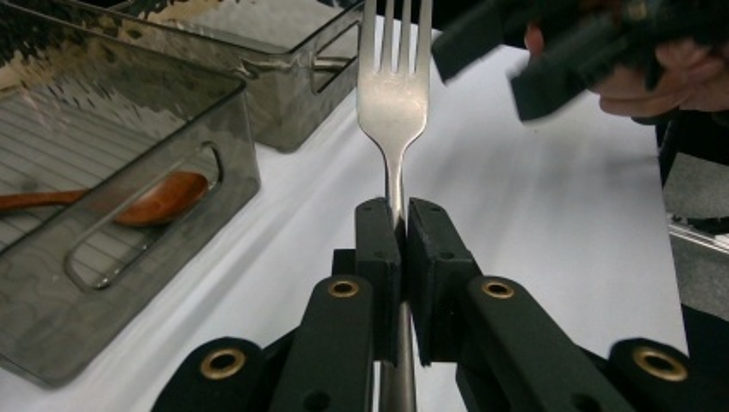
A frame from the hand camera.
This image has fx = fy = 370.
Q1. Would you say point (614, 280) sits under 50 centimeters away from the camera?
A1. yes

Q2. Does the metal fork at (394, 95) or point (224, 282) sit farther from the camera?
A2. point (224, 282)

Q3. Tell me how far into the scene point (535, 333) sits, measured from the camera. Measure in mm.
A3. 49

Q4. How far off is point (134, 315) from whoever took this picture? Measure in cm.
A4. 18.4

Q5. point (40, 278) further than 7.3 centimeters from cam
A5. yes

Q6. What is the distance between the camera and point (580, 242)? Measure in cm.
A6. 23.6

